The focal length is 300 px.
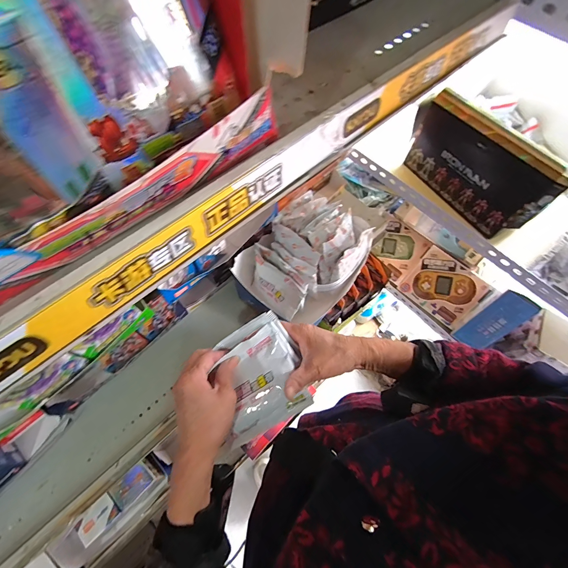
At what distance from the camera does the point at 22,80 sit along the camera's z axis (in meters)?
0.067

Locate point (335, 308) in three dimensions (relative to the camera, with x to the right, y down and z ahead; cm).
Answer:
(12.7, 6.0, 74.7)

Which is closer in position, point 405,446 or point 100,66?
point 100,66

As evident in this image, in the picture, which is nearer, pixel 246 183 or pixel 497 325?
pixel 246 183

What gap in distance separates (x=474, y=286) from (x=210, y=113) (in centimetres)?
79.3

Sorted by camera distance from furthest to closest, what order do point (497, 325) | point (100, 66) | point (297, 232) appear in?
point (497, 325) > point (297, 232) > point (100, 66)

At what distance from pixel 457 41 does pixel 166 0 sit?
0.273m

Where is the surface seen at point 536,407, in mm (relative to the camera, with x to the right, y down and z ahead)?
(164, 80, 198)

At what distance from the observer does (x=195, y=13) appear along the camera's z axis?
0.477 ft

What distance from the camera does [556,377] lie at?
318mm

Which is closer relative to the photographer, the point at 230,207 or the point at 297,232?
the point at 230,207

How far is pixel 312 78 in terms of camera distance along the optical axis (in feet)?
0.827

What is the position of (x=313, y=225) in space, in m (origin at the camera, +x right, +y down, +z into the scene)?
(0.052, -0.103, 0.534)

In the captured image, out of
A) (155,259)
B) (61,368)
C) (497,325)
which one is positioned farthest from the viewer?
(497,325)

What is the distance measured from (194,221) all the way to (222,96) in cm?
7.1

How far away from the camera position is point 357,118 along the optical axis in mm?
241

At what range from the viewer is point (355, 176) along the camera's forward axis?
835 mm

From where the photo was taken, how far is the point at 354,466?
8.39 inches

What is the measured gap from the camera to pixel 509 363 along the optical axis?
1.122 feet

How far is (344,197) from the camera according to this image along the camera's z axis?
692 mm

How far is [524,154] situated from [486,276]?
38.3 cm

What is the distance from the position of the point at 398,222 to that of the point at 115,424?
2.587 ft

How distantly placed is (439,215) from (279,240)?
0.321 meters
